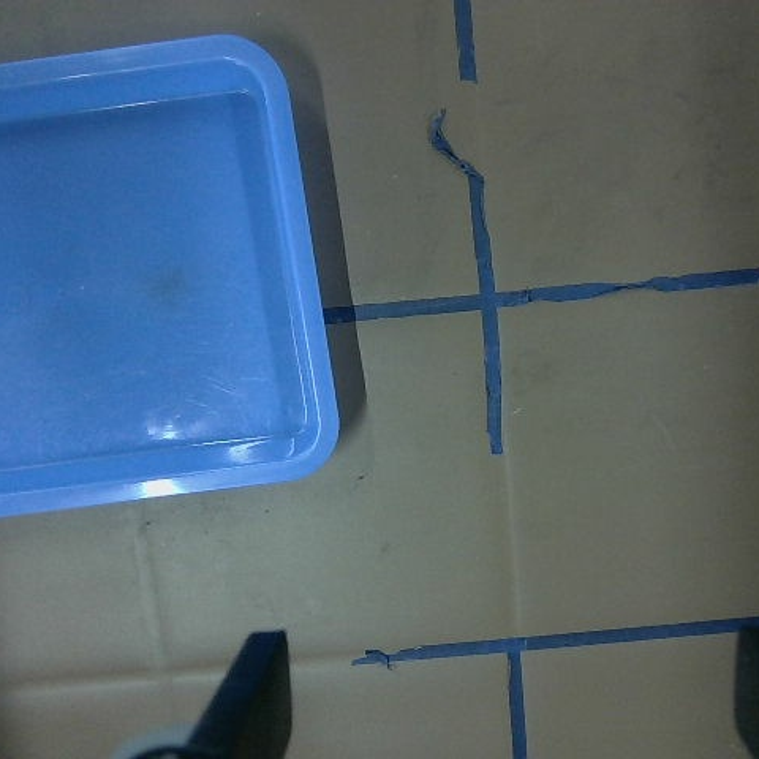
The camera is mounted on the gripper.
Looking at the image, is the tray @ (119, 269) situated on the gripper's left or right?
left

how far till the fingertips are even with the tray
Measure in millimeters. Digits only.
316

To center the gripper's aim on the tray, which vertical direction in the camera picture?
up

